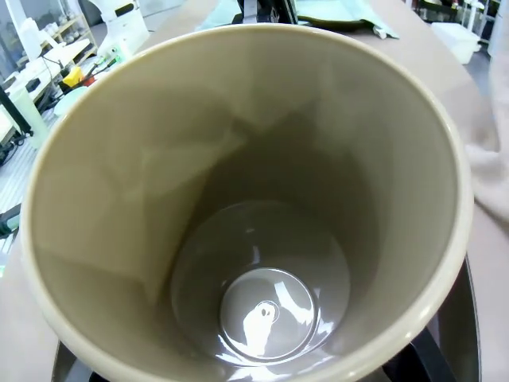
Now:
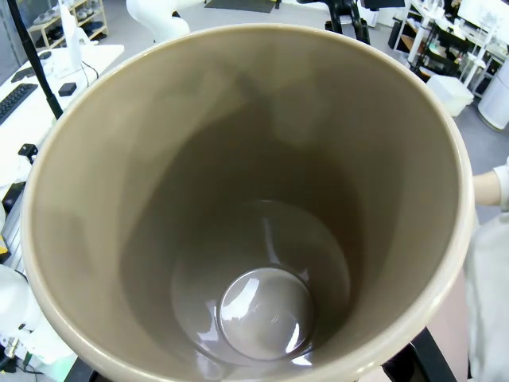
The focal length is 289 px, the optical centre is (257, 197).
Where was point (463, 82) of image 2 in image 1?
[466, 27]
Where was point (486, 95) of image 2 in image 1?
[493, 37]
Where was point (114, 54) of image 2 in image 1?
[79, 47]
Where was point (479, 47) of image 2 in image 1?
out of view
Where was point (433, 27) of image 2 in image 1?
out of view
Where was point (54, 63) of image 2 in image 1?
[26, 71]
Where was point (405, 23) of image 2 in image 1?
out of view
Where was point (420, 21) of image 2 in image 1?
out of view
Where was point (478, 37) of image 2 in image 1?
out of view
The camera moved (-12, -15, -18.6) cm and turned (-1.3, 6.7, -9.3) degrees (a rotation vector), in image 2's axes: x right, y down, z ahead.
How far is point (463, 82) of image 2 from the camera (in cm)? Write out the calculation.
Match in image 1: (466, 27)
Lens distortion: too large to triangulate
Depth ~ 233.1 cm
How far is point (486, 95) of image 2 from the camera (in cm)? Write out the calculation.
Match in image 1: (493, 37)
Lens distortion: too large to triangulate
Depth ~ 219.8 cm
